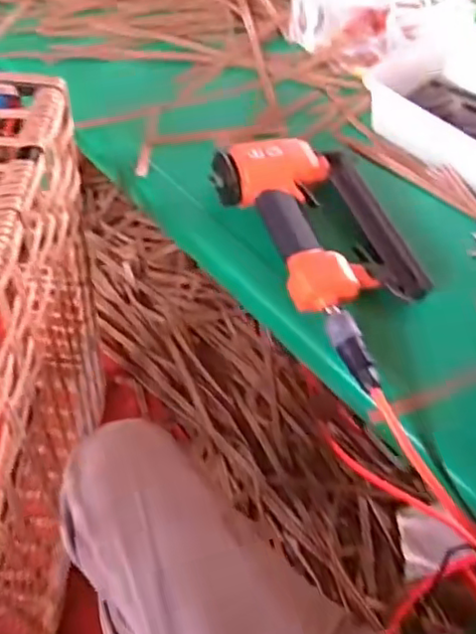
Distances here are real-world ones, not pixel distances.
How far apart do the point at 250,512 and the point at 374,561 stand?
181 millimetres

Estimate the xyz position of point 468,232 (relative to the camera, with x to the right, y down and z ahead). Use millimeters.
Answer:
(249, -94, 689)

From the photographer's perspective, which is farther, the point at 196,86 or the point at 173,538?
the point at 196,86

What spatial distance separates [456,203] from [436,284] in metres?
0.140

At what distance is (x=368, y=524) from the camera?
971 mm

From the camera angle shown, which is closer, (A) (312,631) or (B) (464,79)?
(A) (312,631)

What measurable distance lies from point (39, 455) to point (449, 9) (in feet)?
2.892

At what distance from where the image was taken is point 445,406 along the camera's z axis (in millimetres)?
582

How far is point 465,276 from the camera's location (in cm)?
65.3

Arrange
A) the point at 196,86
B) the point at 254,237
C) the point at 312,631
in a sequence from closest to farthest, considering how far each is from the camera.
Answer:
1. the point at 312,631
2. the point at 254,237
3. the point at 196,86

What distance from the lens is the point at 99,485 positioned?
0.555 meters

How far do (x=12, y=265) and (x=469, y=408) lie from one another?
40.4 centimetres

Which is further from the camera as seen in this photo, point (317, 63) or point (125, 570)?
point (317, 63)

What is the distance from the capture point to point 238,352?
112.4 centimetres

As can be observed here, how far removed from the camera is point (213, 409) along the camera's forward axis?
1054 millimetres

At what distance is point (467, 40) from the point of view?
81.6 centimetres

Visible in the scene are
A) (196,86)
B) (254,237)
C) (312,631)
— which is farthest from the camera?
(196,86)

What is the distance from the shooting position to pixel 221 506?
567 millimetres

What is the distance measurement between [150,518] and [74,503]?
0.252ft

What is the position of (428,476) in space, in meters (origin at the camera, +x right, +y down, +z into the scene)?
(0.152, 0.124, 0.542)

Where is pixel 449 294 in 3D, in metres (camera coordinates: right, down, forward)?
(0.208, -0.025, 0.635)

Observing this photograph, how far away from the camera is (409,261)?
2.068ft

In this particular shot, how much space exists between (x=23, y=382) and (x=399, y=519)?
25.28 inches
